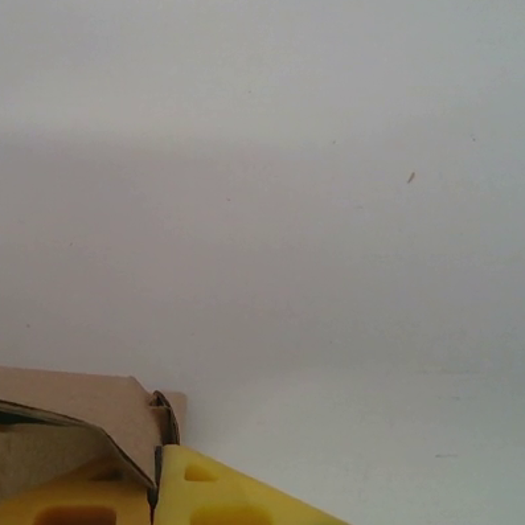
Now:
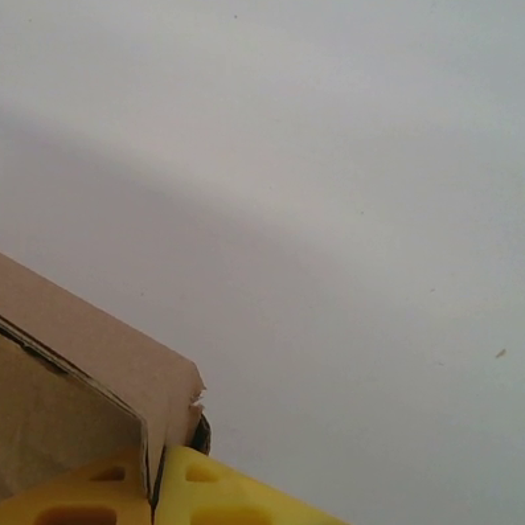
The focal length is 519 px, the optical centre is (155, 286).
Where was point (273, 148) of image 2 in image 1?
[143, 76]
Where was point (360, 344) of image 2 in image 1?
[279, 234]
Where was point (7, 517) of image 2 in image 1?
on the gripper
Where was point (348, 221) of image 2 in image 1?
[235, 121]
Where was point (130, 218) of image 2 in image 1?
[31, 196]
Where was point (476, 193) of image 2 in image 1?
[347, 49]
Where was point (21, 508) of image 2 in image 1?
on the gripper
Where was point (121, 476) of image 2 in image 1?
on the gripper
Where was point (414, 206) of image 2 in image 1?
[293, 84]
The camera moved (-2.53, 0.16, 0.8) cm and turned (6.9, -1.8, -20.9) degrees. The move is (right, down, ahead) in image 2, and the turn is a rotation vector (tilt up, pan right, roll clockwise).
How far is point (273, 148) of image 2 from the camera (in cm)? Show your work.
Same point in image 1: (143, 76)
Lens distortion: small
Without the rotation = (143, 76) rotated by (-6.9, 1.8, 20.9) degrees = (221, 156)
Parallax in x = 221 - 273 = -52 px
Pixels from centre = 221 - 155 = 66 px
Depth = (focal length × move right - pixels from centre × move ahead) / parallax = (519 × (-2.53) - 66 × 0.8) / (-52) = (-1313.07 - 52.8) / (-52) = -1365.87 / (-52) = 26.3 cm
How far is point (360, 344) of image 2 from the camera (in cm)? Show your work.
Same point in image 1: (279, 234)
Lens distortion: small
Without the rotation = (279, 234) rotated by (-6.9, 1.8, 20.9) degrees = (295, 346)
Parallax in x = 295 - 360 = -65 px
Pixels from centre = 295 - 155 = 140 px
Depth = (focal length × move right - pixels from centre × move ahead) / parallax = (519 × (-2.53) - 140 × 0.8) / (-65) = (-1313.07 - 112) / (-65) = -1425.07 / (-65) = 21.9 cm
